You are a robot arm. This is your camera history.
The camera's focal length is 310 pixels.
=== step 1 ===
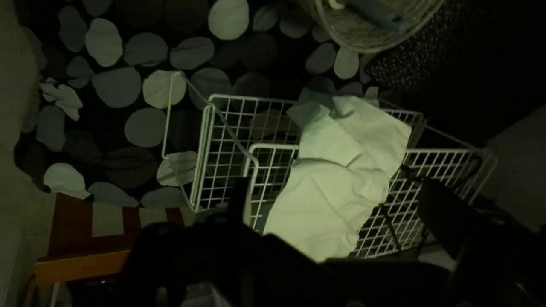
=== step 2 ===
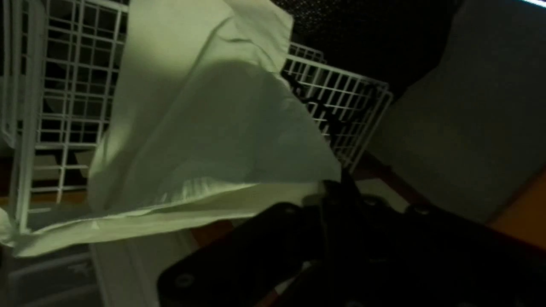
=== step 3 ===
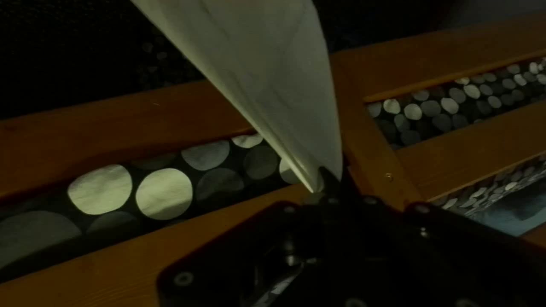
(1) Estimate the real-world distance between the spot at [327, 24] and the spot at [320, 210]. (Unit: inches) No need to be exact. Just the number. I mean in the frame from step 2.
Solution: 29
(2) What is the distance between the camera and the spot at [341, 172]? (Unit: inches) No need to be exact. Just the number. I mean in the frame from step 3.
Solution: 6
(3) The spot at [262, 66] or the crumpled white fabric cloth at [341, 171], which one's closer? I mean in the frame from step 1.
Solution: crumpled white fabric cloth at [341, 171]
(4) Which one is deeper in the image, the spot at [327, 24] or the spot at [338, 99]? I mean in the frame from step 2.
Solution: spot at [327, 24]
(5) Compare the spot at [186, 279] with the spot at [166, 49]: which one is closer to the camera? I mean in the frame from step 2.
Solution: spot at [186, 279]
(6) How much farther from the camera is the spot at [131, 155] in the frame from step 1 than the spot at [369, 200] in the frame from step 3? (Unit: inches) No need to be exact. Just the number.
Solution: 23
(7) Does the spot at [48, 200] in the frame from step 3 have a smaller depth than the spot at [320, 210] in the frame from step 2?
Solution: no
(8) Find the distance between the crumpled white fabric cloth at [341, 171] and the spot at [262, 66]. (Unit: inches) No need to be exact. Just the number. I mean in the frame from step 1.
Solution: 15
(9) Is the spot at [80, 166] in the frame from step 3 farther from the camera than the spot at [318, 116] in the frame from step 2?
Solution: no
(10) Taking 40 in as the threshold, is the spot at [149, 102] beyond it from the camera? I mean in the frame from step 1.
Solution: no
